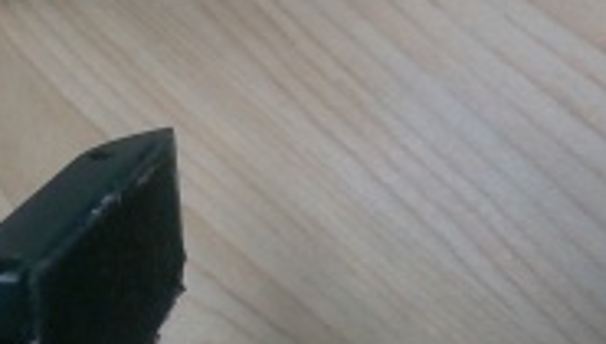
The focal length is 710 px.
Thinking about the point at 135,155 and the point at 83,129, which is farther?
the point at 83,129

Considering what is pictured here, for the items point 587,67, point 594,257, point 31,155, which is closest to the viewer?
point 594,257

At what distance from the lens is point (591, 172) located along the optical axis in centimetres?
12.8

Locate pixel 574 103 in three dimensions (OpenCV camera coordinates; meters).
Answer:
(0.054, -0.014, 0.136)

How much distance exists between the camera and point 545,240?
0.123 metres

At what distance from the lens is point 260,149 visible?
14.8 cm

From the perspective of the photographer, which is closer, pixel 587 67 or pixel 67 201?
pixel 67 201

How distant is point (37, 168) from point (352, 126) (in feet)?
0.222

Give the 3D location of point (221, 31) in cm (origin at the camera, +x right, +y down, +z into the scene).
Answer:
(-1.9, -3.3, 16.8)

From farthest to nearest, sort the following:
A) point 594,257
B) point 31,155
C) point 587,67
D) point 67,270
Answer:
point 31,155, point 587,67, point 594,257, point 67,270

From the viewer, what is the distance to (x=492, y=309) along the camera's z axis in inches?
4.67

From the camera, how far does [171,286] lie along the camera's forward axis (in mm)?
98

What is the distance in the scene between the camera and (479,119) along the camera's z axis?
0.457 feet

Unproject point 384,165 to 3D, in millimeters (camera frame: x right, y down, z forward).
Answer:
(16, -1, 139)

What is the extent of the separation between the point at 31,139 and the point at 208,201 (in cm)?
4.7

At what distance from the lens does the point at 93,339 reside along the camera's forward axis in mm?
77

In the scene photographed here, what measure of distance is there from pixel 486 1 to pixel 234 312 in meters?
0.086

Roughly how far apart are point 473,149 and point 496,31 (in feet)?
0.102

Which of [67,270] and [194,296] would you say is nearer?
[67,270]

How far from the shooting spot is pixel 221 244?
138 millimetres

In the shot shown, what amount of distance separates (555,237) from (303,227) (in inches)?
1.82

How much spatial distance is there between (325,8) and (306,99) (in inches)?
1.05

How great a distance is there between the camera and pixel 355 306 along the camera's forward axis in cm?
12.5
